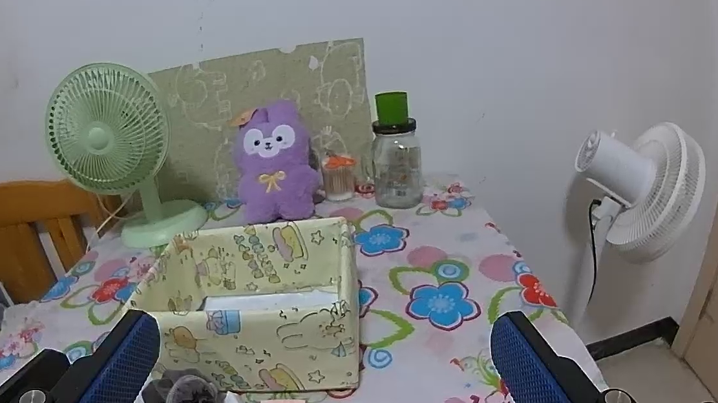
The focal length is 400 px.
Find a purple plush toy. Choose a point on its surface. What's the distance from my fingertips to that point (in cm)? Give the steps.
Where the fingertips would meet: pixel (328, 310), depth ≈ 12.9 cm
Purple plush toy: pixel (280, 181), depth ≈ 65.2 cm
Forward = object depth − fingertip depth = 65.2 − 12.9 = 52.3 cm
Right of the fingertips ≈ -7.5 cm
Down from the fingertips ≈ -6.7 cm
Straight-line distance = √(forward² + right² + down²) = √(52.3² + (-7.5)² + (-6.7)²) = 53.3 cm
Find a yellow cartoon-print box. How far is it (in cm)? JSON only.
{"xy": [290, 321], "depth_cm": 28.6}
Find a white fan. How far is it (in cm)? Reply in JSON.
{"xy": [653, 181], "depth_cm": 55.9}
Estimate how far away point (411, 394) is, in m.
0.305
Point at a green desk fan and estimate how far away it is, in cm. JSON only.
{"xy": [107, 132], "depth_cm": 52.2}
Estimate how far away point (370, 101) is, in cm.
73.6
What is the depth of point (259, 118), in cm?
70.7
